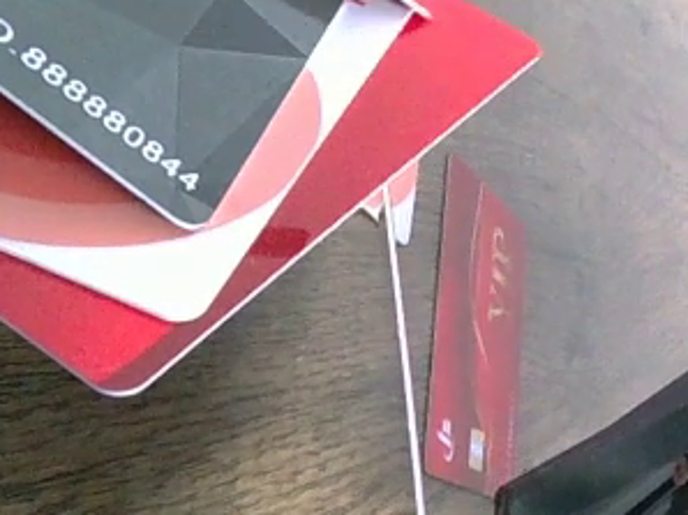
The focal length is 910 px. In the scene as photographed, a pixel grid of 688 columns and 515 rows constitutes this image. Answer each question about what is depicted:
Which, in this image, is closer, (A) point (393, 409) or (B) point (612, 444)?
(B) point (612, 444)

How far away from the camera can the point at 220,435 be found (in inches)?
6.01

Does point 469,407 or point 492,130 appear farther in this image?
point 492,130

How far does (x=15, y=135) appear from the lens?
0.303ft

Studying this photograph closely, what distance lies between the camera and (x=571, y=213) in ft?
1.07

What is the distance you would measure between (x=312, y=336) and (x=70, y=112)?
3.76 inches

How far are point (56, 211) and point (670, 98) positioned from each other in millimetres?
459

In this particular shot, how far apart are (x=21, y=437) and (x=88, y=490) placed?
0.01 meters

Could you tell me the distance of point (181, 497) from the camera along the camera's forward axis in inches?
5.62

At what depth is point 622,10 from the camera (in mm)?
417

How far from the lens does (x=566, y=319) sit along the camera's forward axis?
0.31m

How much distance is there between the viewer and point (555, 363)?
29.6 centimetres

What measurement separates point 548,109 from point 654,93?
17.3 cm

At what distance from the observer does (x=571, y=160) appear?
0.33m

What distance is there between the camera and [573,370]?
0.31 metres

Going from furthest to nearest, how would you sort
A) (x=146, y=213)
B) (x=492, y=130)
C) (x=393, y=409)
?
(x=492, y=130) → (x=393, y=409) → (x=146, y=213)

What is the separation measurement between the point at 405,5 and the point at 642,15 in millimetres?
362

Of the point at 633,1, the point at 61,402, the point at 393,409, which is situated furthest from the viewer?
the point at 633,1

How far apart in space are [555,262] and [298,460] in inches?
6.38

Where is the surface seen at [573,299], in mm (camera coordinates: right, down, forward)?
(82, 15, 317)

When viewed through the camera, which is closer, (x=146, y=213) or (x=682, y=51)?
(x=146, y=213)

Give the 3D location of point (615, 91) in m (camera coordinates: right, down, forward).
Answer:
(0.117, -0.072, 0.392)

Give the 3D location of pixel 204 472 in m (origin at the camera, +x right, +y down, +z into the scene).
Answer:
(-0.023, 0.035, 0.148)
